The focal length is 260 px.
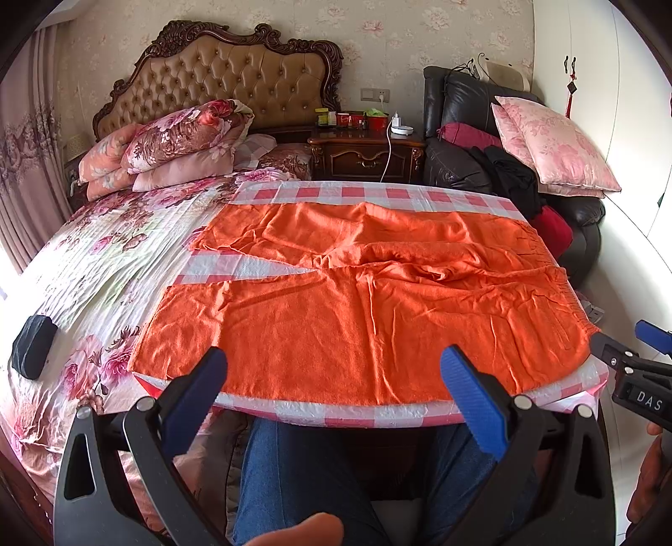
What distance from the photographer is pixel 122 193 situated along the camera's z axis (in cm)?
119.8

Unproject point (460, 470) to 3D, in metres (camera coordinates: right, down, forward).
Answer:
(0.182, 0.279, 0.265)

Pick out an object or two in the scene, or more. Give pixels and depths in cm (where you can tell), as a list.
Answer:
- black pouch (32, 350)
- pink-and-white checked cloth (336, 193): 63.7 cm
- floral bed (97, 260)
- nightstand (366, 155): 116.2 cm

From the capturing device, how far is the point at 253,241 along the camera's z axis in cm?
50.4

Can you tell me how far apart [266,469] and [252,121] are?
172.0cm

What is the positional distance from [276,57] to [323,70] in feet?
0.97

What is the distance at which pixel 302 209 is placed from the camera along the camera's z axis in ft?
1.88

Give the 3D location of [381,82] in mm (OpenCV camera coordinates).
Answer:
(279, -1178, 1237)

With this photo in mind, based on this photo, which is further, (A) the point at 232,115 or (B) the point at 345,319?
(A) the point at 232,115

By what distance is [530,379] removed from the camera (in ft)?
0.85

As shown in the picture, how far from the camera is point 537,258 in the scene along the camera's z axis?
42.9cm

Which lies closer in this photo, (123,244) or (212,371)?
(212,371)

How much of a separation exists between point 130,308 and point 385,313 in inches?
25.77

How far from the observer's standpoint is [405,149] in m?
1.13

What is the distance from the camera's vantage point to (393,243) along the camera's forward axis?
1.374 feet

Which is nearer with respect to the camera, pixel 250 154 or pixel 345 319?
pixel 345 319

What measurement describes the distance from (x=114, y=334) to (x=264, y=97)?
1.49 meters

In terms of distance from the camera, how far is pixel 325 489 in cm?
24.8
